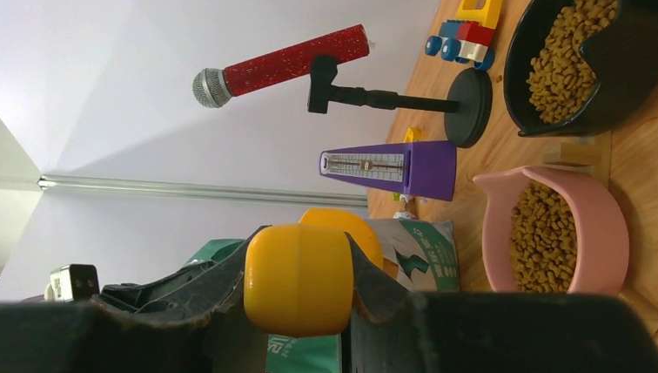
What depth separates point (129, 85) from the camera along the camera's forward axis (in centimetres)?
80.4

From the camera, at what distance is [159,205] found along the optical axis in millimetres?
1061

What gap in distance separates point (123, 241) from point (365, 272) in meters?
1.058

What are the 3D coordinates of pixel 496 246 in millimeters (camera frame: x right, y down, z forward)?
(165, 59, 370)

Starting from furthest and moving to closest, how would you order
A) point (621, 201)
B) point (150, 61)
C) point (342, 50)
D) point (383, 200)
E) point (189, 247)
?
point (189, 247), point (383, 200), point (150, 61), point (342, 50), point (621, 201)

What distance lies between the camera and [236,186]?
1.103 m

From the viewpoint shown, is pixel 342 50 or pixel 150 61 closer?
pixel 342 50

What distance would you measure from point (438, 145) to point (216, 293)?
521 mm

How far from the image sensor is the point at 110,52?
2.422 feet

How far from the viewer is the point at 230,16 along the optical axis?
0.680m

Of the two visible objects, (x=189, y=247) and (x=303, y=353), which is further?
(x=189, y=247)

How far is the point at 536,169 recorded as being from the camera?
11.32 inches

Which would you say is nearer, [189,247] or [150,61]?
[150,61]

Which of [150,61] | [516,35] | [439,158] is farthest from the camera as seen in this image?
[150,61]

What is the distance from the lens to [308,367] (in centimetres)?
35.7

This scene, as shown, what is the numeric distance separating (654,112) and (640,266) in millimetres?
108

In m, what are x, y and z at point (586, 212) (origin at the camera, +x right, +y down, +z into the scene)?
(0.178, 0.018, 0.261)

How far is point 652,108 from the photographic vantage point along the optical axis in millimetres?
268

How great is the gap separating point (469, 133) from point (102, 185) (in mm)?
1007

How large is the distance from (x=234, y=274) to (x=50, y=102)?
98.3cm

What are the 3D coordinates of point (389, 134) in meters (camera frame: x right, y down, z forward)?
(0.147, -0.126, 0.920)

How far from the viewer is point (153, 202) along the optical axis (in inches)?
41.85

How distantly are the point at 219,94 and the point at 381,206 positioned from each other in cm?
57.4
